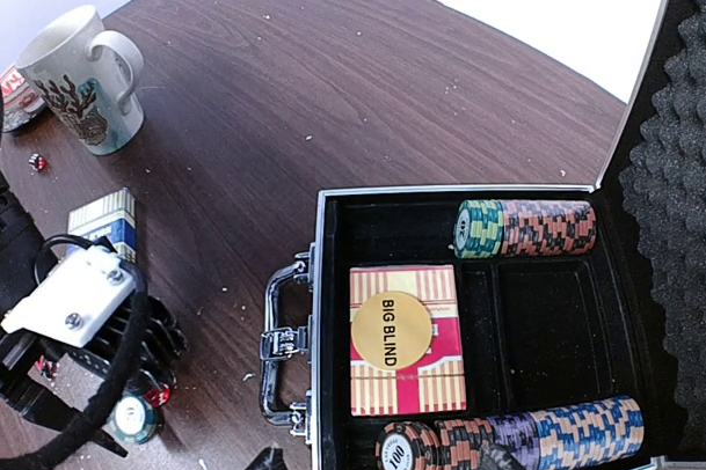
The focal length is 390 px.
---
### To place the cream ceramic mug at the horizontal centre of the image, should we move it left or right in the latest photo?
Right.

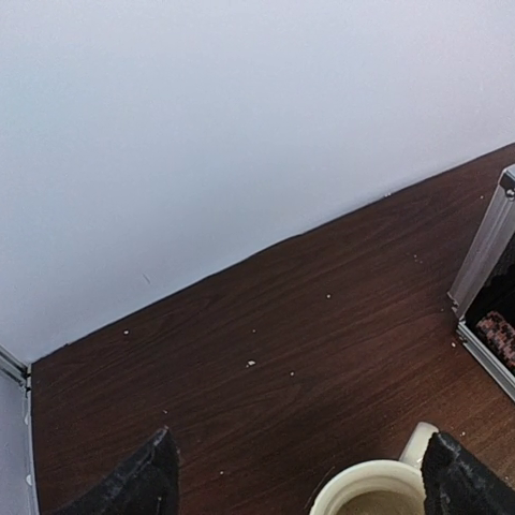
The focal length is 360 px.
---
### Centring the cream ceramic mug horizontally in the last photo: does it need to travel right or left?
Left.

